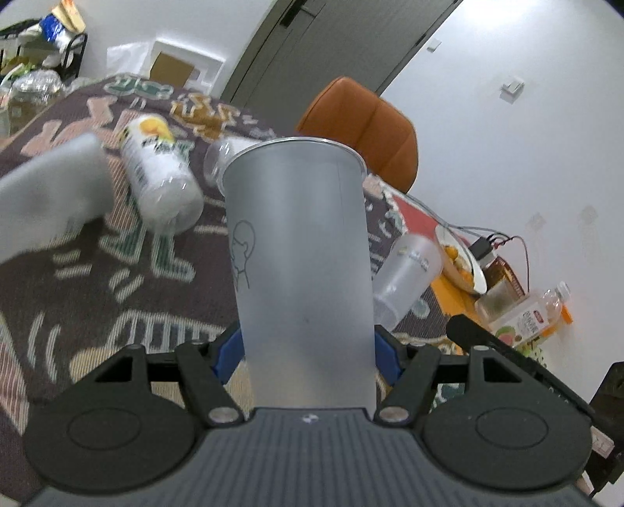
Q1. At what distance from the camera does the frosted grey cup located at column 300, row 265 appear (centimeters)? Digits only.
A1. 11.2

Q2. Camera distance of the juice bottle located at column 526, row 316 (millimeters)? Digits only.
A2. 431

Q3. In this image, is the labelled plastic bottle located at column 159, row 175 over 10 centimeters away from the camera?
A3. Yep

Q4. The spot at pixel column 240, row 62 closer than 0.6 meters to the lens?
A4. Nope

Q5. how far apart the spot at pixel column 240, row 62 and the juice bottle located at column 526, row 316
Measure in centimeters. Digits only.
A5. 172.3

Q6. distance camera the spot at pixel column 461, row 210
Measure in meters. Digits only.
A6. 1.021

